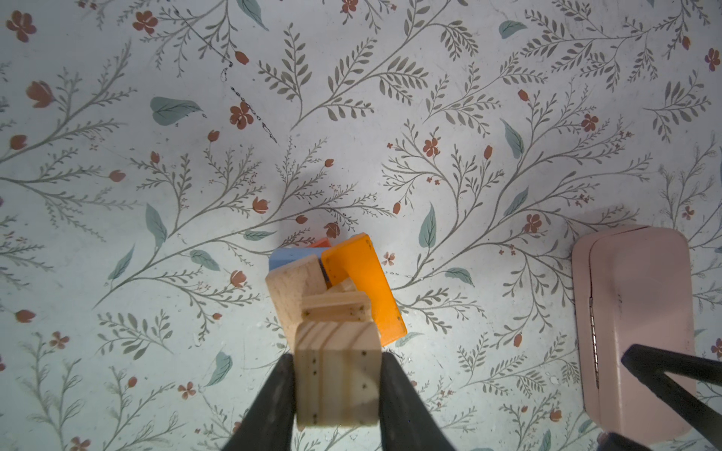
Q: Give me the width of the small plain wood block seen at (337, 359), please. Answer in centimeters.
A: 2.7 centimeters.
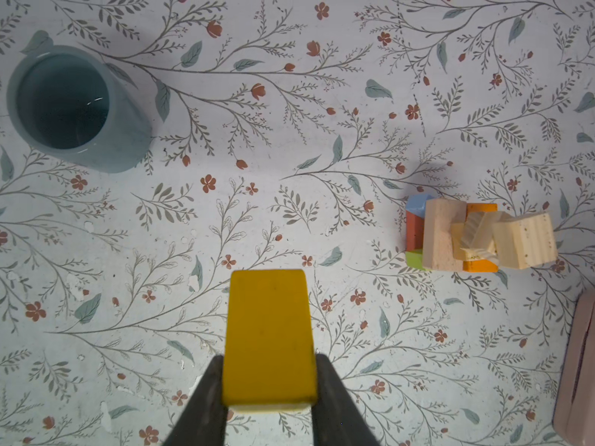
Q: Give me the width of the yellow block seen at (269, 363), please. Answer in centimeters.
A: 2.9 centimeters.
